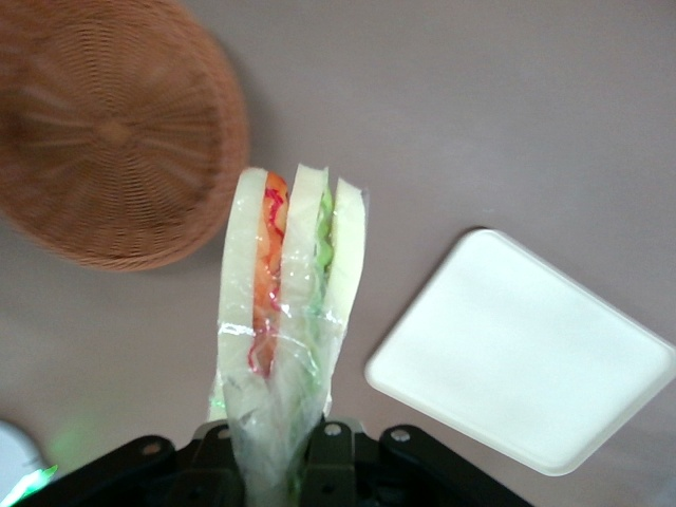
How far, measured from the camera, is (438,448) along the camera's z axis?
106 millimetres

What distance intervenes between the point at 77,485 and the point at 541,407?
630mm

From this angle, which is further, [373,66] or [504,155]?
[504,155]

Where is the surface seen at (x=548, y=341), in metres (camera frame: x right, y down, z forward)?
(0.282, 0.113, 0.554)

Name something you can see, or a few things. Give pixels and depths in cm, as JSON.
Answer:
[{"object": "empty basket", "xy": [106, 127], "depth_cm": 43.7}, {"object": "tray", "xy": [528, 358], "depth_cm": 56.2}, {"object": "sandwich", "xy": [286, 317], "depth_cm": 12.5}]

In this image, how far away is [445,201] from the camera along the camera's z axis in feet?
1.60

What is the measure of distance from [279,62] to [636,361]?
0.61 metres

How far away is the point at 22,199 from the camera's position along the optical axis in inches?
17.47

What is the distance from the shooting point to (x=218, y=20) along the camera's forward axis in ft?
1.37

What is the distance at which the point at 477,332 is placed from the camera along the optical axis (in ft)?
1.80

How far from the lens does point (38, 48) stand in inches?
16.18

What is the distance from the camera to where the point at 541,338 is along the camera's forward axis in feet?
1.81

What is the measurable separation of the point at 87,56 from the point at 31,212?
0.18m

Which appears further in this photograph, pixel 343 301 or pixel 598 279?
pixel 598 279

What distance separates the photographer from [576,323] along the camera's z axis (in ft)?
1.79

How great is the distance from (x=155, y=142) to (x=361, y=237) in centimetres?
38.4

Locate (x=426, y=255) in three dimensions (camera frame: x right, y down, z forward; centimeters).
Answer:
(10.6, -0.5, 51.1)

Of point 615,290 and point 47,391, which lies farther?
point 47,391
